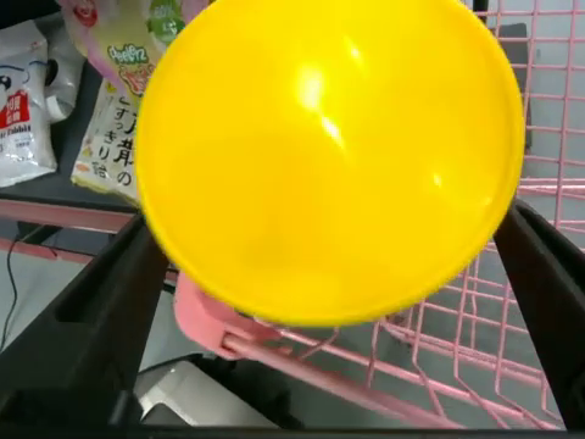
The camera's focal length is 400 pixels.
What's the range from the camera to the surface at column 109, row 345? It's roughly 3.1 in from the lens.
What's the range from the camera to the surface at column 533, row 243? It's roughly 3.8 in from the lens.
What's the range from the camera to the surface at column 33, row 211? It's roughly 22.6 in from the lens.
What's the range from the camera to the surface at column 53, row 118? It's roughly 21.8 in from the lens.
What's the range from the camera to the surface at column 6, row 387? It's roughly 2.5 in from the lens.
What's the range from the camera to the surface at column 118, row 301? It's roughly 3.2 in from the lens.
Taking depth into account, what's the distance between the surface at column 118, row 301 and the surface at column 6, row 387? 0.9 in
